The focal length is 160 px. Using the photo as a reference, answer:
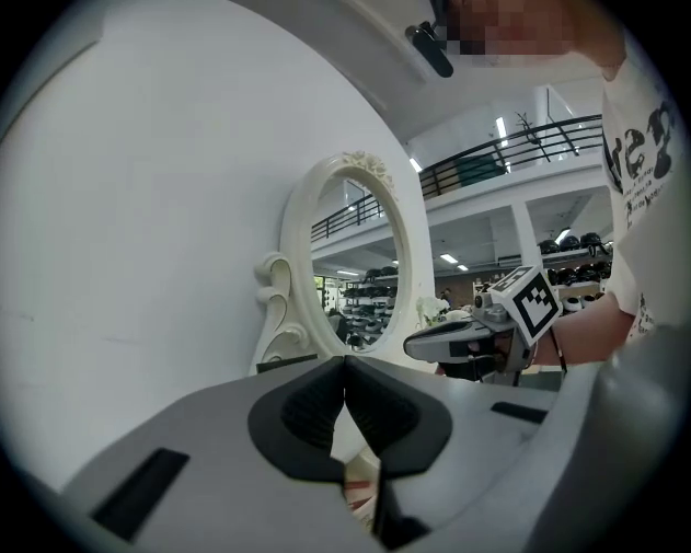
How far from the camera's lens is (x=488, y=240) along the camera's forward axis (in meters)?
3.51

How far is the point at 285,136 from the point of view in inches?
14.62

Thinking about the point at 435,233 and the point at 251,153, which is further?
the point at 435,233

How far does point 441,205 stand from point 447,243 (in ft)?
6.08

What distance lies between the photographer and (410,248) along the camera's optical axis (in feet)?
2.21

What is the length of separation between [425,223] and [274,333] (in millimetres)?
1084

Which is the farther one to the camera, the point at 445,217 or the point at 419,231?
the point at 445,217

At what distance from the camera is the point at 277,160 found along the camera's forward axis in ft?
1.17

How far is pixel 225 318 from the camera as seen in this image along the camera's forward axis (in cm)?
26.3

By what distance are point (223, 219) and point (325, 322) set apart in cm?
29.7

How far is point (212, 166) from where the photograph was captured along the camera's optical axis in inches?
9.96

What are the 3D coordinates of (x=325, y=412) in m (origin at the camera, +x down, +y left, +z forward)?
(0.082, 0.012, 0.083)

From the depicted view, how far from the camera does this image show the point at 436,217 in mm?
2771

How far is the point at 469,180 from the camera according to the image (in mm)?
2405

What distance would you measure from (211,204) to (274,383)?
35.4cm

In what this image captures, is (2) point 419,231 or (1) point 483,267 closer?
(2) point 419,231

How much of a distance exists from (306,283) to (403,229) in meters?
0.52

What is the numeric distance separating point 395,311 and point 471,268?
246.15 inches

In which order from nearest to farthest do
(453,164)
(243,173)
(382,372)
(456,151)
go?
(382,372)
(243,173)
(453,164)
(456,151)

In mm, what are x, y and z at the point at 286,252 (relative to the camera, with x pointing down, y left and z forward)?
(-48, 116, 313)

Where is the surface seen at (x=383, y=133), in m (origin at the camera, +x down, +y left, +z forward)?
(-0.905, -0.243, 0.834)

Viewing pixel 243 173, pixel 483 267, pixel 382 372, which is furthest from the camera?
pixel 483 267

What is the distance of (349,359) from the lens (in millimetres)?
101
